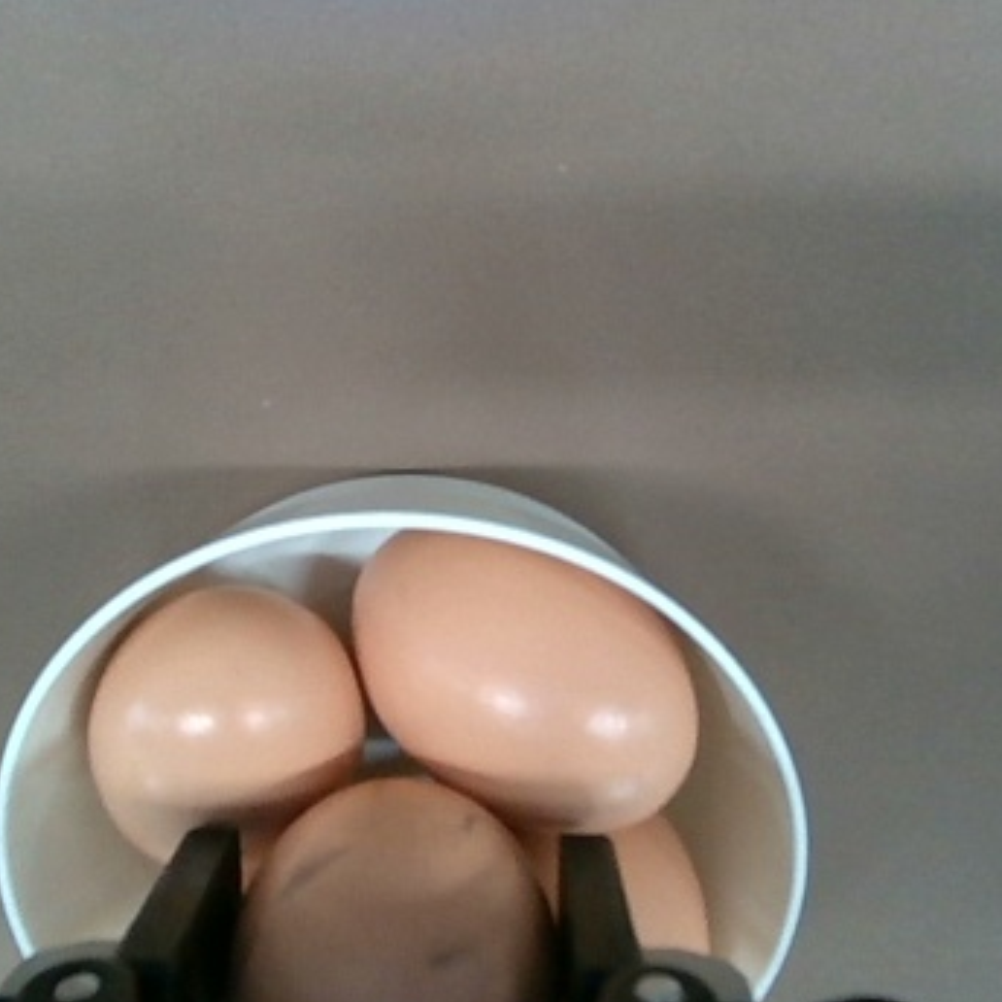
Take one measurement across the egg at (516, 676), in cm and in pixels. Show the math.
Real size ~ 5.6 cm
Endpoints: (355, 587), (686, 771)
Size in the image = sqrt((686 - 355)**2 + (771 - 587)**2) = 379 px
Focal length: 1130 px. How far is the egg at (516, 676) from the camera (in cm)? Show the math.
Distance from the camera = focal length * real size / size in the image = 1130 * 5.6 / 379 = 16.7 cm
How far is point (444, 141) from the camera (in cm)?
17.1
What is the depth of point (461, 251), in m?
0.177
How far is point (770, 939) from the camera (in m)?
0.170
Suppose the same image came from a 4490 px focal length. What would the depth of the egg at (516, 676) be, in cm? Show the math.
Distance from the camera = focal length * real size / size in the image = 4490 * 5.6 / 379 = 66.3 cm
